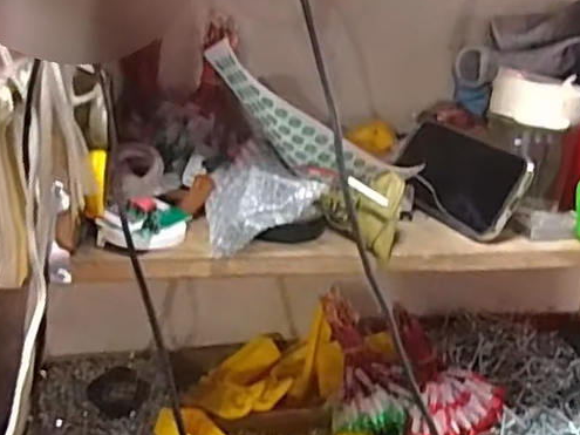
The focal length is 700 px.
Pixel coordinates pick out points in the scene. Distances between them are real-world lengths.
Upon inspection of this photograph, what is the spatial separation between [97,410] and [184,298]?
5.80 inches

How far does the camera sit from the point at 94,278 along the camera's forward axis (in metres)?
0.50

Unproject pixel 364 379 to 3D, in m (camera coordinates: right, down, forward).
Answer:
(0.069, 0.148, 0.634)

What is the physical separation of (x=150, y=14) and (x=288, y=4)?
0.422ft

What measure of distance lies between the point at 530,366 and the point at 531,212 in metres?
0.25

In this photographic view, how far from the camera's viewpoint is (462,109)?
692 millimetres

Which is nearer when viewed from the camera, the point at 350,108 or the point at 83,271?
the point at 83,271

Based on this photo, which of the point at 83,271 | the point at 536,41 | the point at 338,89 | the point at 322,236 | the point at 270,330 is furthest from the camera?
the point at 270,330

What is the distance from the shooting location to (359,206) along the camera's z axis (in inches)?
20.94

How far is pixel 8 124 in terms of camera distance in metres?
0.43

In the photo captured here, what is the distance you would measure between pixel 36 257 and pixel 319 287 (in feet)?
1.25

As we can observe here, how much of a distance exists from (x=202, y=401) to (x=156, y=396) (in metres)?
0.05

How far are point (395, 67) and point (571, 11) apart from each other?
0.18 m

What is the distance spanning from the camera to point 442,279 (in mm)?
867

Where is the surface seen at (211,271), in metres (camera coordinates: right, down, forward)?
(-0.055, 0.039, 0.509)

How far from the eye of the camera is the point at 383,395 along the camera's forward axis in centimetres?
63.2

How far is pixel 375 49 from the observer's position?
0.72 metres

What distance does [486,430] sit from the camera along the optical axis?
2.089 ft

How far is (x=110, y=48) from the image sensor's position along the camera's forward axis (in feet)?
2.22

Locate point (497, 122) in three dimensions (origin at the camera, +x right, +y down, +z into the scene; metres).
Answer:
(0.182, -0.084, 0.600)

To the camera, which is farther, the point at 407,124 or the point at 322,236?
the point at 407,124

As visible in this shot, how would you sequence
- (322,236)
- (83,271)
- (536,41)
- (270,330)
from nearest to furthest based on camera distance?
(83,271), (322,236), (536,41), (270,330)

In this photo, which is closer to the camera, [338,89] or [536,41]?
[536,41]
